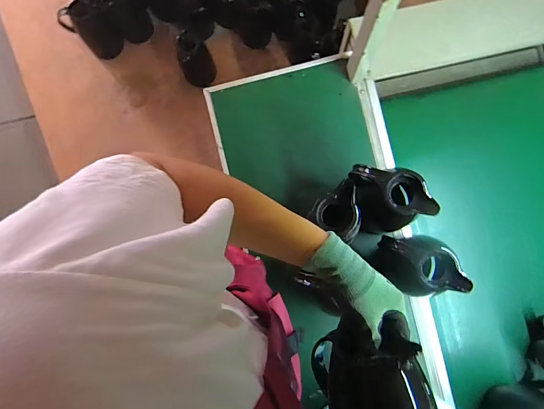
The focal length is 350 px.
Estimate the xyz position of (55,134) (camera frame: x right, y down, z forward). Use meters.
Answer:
(-0.822, -0.256, 1.467)

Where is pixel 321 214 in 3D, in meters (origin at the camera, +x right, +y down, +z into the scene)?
(0.088, 0.020, 0.601)

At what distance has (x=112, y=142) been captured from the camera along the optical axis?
4.890ft

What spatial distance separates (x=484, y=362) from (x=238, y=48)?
1.41m

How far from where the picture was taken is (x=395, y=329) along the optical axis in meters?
0.38

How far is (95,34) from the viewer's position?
1.40 m

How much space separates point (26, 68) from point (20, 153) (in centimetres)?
42.9

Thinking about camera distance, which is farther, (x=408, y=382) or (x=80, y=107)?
(x=80, y=107)

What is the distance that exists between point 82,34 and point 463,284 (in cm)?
150.1

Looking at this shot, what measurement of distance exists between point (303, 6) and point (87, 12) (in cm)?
75.7

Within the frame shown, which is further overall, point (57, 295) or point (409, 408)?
point (409, 408)

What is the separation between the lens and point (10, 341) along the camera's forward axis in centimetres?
12.8

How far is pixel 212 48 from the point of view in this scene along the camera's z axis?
150.9cm

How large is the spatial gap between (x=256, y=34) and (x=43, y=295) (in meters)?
1.52

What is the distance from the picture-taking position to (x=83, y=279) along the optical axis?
0.15 metres

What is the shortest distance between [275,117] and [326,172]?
16.6 centimetres

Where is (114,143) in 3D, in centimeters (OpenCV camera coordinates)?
(-61.7, -22.9, 148.9)

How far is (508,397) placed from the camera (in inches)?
25.53

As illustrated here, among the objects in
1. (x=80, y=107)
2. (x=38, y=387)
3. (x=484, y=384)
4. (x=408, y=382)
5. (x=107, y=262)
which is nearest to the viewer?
(x=38, y=387)

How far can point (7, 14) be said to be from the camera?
1.51 metres

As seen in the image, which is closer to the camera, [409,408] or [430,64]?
[409,408]

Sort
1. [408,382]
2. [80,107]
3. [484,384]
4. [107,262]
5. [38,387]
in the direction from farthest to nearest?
[80,107] → [484,384] → [408,382] → [107,262] → [38,387]

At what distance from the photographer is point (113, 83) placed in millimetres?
1485
